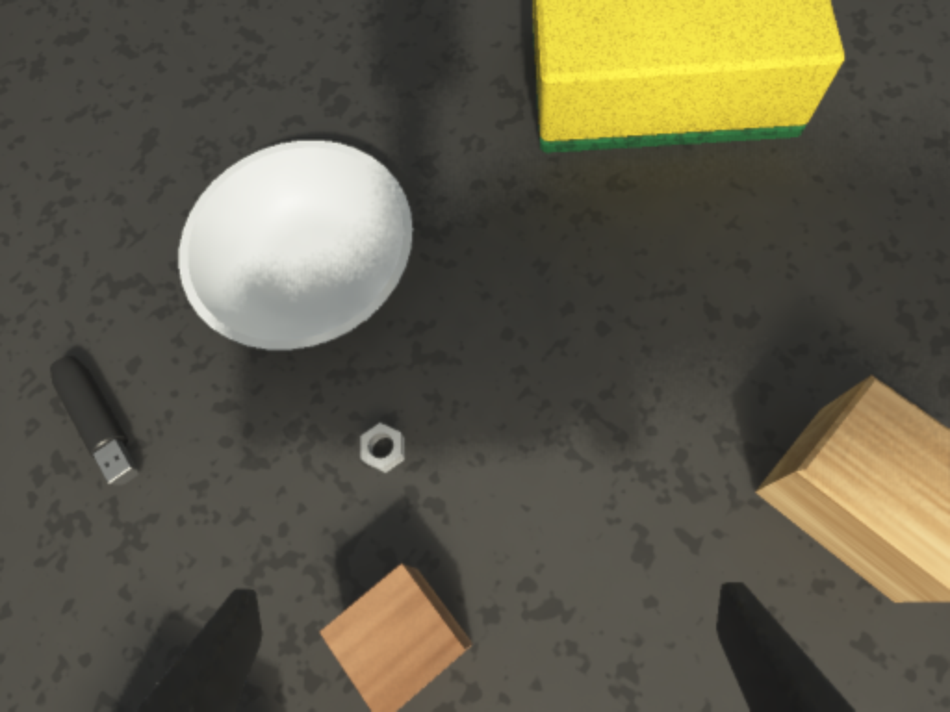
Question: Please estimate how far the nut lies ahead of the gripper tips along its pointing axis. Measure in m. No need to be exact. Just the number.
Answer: 0.10

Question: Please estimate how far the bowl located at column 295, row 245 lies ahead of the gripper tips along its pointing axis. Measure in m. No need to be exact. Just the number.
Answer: 0.14

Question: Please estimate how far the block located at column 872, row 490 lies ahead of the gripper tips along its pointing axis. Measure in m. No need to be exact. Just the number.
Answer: 0.05

